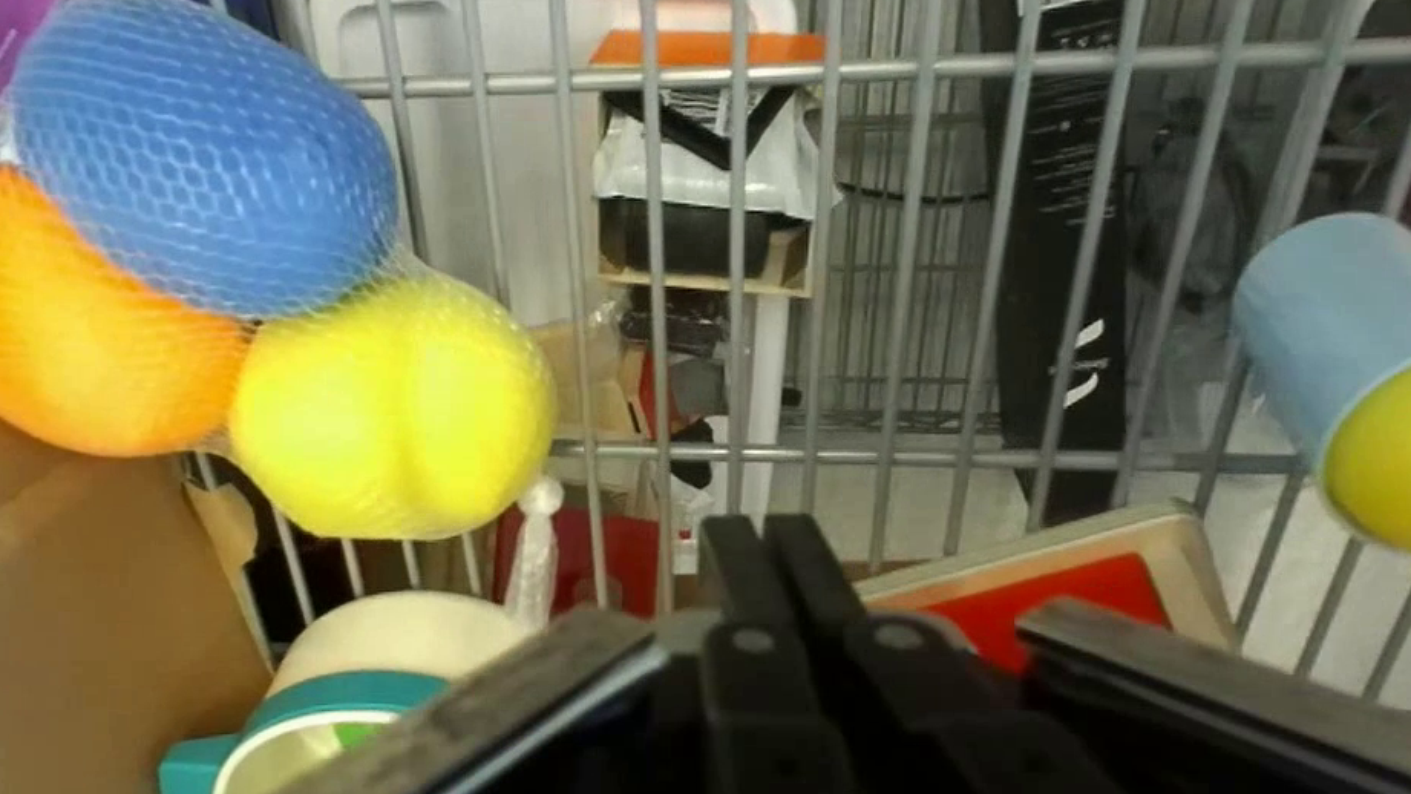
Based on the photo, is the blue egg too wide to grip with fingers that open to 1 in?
yes
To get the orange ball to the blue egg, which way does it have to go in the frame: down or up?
up
